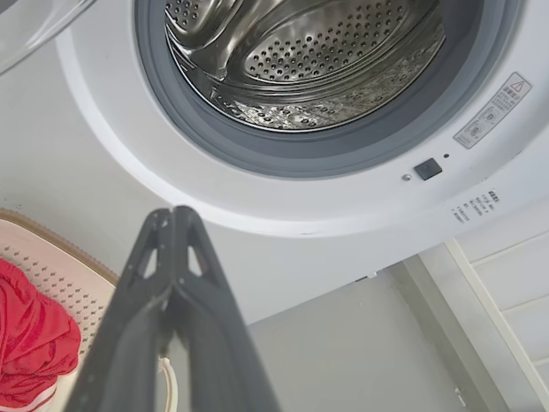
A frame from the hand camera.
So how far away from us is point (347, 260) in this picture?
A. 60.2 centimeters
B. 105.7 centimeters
A
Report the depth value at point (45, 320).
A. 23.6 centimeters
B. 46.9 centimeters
B
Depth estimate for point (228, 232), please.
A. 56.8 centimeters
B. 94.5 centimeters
A
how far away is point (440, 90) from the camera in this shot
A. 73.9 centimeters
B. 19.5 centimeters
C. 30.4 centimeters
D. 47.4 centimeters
D
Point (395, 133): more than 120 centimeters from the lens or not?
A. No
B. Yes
A
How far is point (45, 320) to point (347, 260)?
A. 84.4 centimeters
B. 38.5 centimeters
B
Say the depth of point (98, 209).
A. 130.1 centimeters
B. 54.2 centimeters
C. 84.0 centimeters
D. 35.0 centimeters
B
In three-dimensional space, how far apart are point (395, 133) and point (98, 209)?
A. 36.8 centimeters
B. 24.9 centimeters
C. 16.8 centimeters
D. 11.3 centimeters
A
